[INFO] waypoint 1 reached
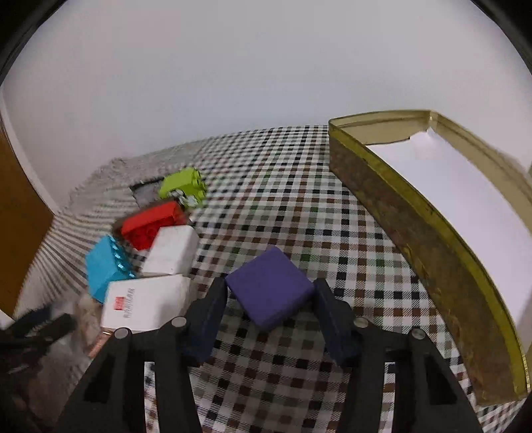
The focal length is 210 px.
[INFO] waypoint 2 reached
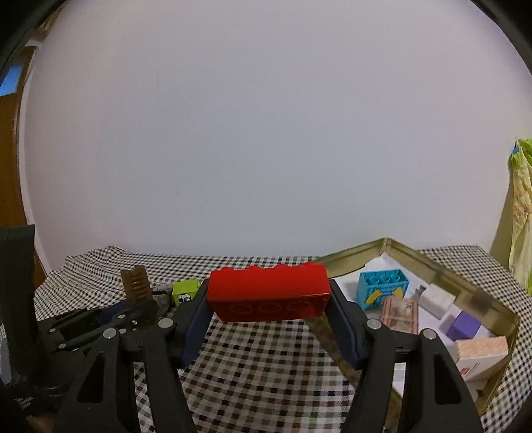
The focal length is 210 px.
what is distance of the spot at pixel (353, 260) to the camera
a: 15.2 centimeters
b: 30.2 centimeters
b
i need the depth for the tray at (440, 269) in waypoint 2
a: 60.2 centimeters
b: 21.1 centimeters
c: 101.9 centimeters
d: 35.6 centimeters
b
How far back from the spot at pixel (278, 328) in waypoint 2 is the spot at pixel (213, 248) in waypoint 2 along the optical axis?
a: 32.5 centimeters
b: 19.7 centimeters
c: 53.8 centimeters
b
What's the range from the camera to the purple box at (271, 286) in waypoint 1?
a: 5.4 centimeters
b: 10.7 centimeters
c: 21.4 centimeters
b
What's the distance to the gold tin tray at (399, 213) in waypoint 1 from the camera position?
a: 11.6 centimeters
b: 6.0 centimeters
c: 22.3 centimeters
a
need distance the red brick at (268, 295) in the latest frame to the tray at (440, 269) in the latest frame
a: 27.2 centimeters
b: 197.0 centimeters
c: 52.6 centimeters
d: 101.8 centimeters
a
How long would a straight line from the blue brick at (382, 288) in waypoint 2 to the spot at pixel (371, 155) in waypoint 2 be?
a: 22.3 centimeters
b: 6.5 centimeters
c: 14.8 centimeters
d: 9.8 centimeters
a
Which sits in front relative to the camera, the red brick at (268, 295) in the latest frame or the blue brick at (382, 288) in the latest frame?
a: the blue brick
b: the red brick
b
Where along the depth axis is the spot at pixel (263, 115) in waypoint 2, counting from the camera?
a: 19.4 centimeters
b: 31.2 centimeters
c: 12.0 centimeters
b
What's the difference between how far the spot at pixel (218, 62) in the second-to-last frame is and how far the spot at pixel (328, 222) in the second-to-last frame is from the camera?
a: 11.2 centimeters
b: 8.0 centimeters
b
